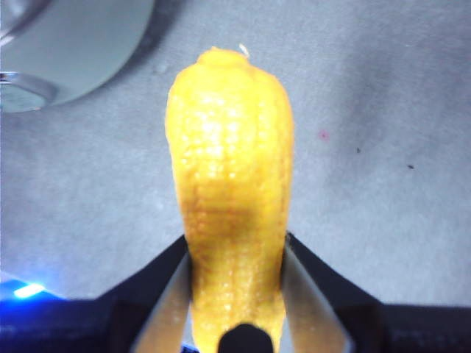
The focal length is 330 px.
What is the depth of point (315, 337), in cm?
10.9
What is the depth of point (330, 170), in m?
0.339
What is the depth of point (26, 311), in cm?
6.6
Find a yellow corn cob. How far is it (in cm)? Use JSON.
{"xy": [229, 120], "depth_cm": 11.5}
